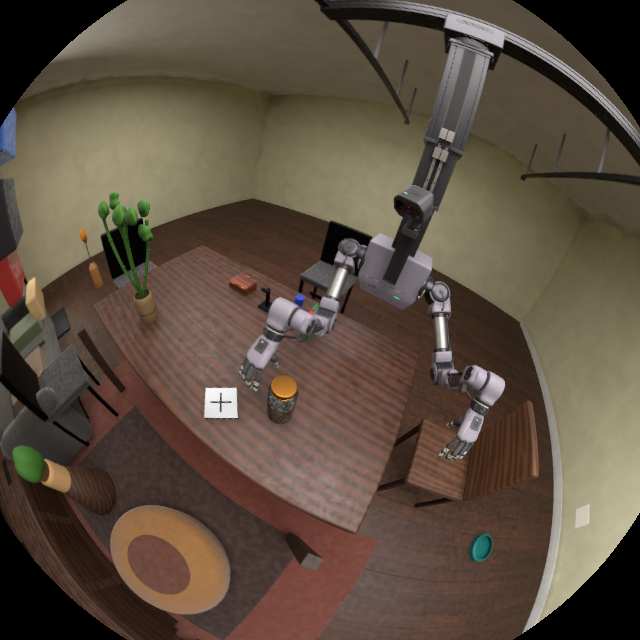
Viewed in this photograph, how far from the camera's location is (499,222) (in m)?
3.112

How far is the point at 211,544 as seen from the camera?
629 millimetres

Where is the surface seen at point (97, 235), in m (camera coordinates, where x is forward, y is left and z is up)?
(2.259, 3.743, 1.421)

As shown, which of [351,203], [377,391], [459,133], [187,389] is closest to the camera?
[459,133]

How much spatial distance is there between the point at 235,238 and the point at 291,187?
246.5 cm

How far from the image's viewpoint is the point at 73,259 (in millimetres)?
1977

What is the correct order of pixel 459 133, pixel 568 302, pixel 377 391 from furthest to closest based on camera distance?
pixel 568 302 > pixel 377 391 > pixel 459 133

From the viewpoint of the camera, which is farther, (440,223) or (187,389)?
(440,223)

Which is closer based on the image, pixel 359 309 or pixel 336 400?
pixel 336 400

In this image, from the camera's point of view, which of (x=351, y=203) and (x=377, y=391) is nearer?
(x=377, y=391)

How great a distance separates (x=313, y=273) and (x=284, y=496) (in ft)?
5.947

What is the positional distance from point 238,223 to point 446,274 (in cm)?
442.8

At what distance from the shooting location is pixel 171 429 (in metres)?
1.198

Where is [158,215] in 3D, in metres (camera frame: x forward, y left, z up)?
(3.273, 3.156, 2.042)

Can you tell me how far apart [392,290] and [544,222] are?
15.490 ft

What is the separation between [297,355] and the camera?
103.5 centimetres

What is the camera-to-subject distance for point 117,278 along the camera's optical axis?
1447mm

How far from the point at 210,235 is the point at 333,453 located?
378.3 cm

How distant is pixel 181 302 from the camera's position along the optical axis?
43.52 inches

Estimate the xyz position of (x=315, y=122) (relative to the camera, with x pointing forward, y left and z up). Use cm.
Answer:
(362.2, 9.9, 435.8)

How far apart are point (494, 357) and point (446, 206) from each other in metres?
2.931

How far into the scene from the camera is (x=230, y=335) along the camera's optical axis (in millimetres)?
1028

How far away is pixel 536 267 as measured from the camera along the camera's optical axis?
10.011 feet
